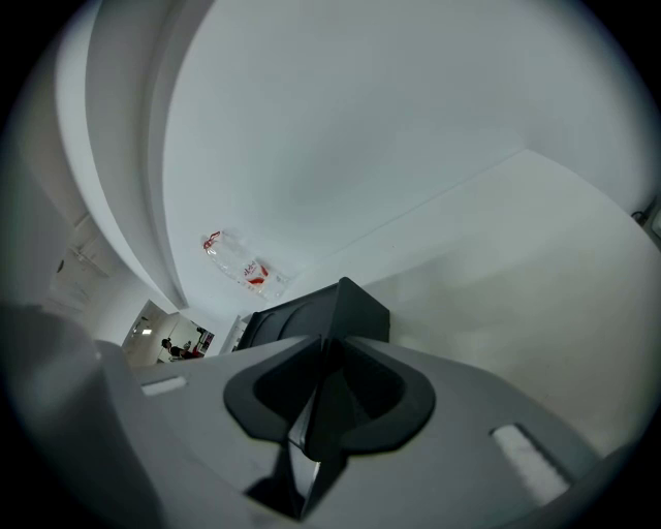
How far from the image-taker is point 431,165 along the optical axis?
0.679ft

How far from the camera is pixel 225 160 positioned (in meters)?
0.263

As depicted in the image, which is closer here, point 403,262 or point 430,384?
point 430,384

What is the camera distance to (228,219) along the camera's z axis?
38.9 cm

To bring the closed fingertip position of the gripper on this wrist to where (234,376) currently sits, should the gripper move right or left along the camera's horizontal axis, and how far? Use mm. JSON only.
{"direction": "left", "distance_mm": 33}

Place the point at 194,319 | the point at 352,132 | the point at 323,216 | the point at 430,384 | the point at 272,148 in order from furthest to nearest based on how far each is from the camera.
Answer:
the point at 194,319 > the point at 323,216 > the point at 272,148 > the point at 352,132 > the point at 430,384

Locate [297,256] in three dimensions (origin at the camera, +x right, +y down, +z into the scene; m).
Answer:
(-0.098, -0.014, 0.441)

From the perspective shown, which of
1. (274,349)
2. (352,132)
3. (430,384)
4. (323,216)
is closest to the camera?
(430,384)

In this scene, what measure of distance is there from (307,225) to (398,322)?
28.1 centimetres

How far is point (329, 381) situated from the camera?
0.099 meters

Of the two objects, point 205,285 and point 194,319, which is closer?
point 205,285

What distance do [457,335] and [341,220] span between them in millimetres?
285

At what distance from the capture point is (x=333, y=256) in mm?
399

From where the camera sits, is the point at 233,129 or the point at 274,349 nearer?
the point at 274,349

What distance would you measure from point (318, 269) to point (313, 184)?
0.217 metres

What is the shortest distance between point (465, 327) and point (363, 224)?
26.3 cm

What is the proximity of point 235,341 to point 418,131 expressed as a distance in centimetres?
133.0

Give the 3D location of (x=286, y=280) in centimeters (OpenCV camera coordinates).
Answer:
(-15.5, 6.5, 52.0)

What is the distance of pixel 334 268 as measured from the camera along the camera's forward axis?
36.0 centimetres

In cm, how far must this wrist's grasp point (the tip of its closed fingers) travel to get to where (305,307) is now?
7.4

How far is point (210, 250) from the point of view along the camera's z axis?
404 millimetres

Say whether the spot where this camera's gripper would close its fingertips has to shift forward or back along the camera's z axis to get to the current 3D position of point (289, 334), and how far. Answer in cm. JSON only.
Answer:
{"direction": "forward", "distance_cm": 5.3}

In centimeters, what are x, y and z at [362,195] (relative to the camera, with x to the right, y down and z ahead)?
(5.7, -12.4, 28.0)

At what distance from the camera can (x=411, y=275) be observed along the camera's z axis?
0.195 meters

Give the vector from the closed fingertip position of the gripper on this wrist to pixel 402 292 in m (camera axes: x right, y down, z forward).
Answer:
(0.098, -0.012, 0.083)

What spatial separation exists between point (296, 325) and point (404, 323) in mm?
121

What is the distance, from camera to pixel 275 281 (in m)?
0.498
